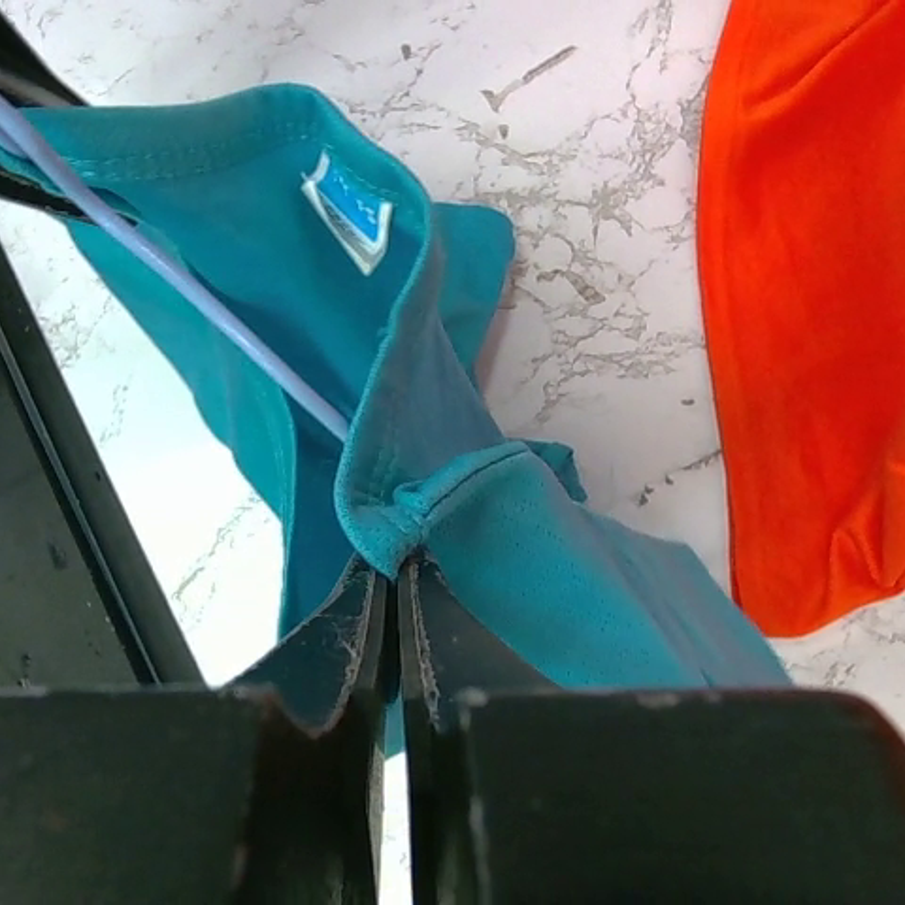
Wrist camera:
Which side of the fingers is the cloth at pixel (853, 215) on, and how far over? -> right by 25.0 centimetres
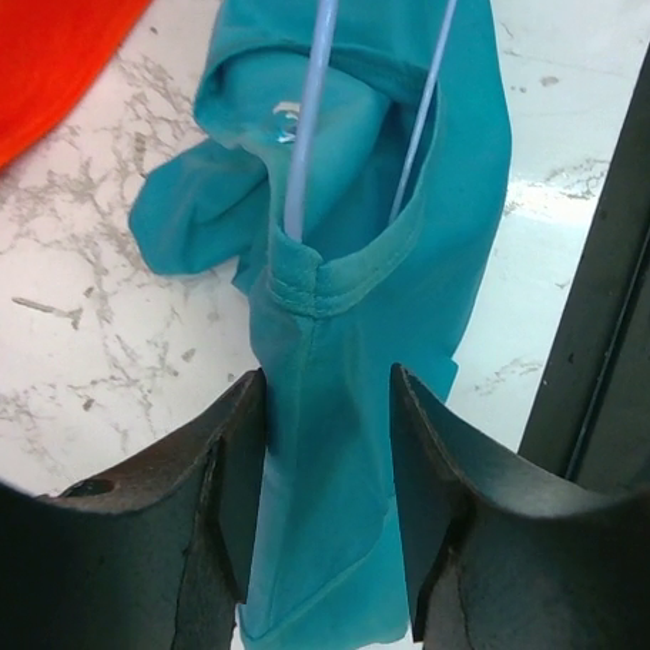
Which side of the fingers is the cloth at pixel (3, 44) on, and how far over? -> left by 24.6 centimetres
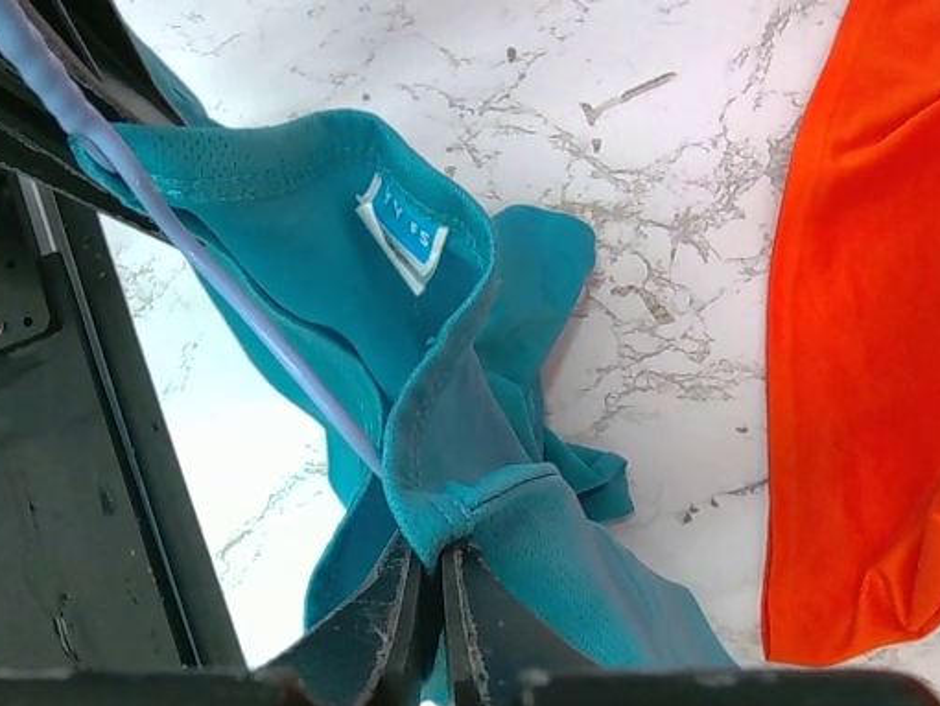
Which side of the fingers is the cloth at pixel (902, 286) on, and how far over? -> right by 26.5 centimetres
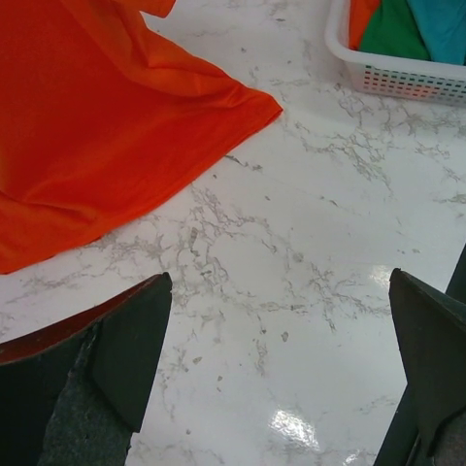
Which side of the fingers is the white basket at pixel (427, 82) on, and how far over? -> right by 17.2 centimetres
